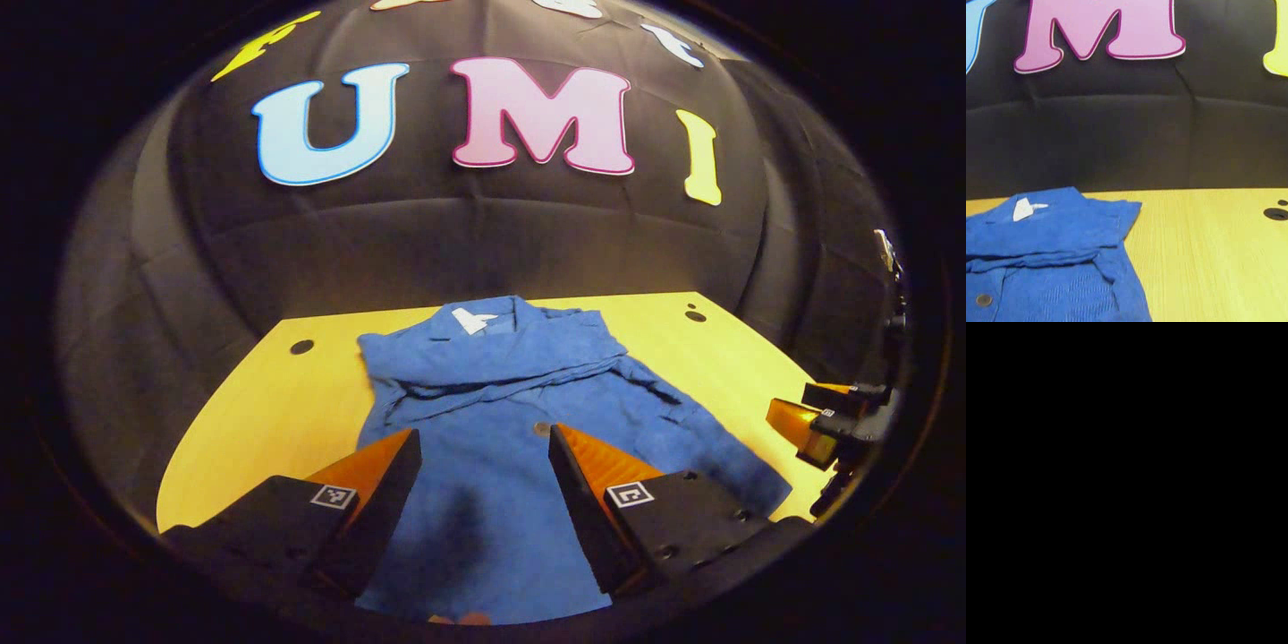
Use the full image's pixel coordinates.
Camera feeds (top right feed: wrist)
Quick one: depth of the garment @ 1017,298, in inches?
Its depth is about 10.6 inches.

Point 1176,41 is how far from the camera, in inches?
Point 1176,41 sits about 19.8 inches away.

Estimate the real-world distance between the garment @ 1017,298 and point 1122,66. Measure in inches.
Close to 19.0 inches.

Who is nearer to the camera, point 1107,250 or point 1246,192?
Point 1107,250 is nearer.

